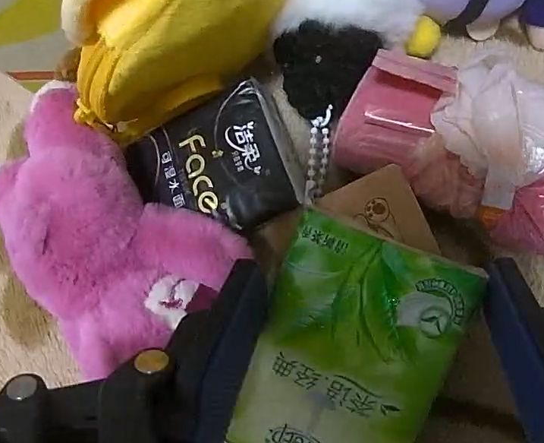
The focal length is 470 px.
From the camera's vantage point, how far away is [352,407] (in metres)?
0.112

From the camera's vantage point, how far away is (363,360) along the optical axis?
0.112 m

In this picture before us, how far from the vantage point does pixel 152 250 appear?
134 millimetres

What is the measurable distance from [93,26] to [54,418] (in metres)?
0.085

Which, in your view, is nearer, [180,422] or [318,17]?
[180,422]

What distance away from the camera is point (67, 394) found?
3.24 inches

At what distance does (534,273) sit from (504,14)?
91 millimetres

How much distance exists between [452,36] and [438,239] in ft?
0.258

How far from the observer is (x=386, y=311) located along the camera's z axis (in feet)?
0.365

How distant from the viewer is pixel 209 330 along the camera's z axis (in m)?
0.096

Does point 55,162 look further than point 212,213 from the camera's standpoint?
No

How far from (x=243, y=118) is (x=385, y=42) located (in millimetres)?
53

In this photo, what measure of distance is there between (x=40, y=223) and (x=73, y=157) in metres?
0.021

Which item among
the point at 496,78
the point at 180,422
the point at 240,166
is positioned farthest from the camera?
the point at 240,166

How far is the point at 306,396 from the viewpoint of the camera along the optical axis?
117 millimetres

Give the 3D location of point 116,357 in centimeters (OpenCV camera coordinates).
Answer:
(-4.4, 3.8, 12.0)

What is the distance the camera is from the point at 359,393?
11.2cm

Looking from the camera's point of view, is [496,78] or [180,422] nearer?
[180,422]

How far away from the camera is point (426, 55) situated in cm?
15.4

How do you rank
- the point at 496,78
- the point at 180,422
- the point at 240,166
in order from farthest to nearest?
the point at 240,166 > the point at 496,78 > the point at 180,422

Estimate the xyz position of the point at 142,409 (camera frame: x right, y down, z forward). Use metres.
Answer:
(-0.023, 0.032, 0.073)

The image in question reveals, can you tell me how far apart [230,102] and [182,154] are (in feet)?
0.078

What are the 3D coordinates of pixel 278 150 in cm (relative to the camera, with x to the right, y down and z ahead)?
(0.2, -2.2, 14.6)
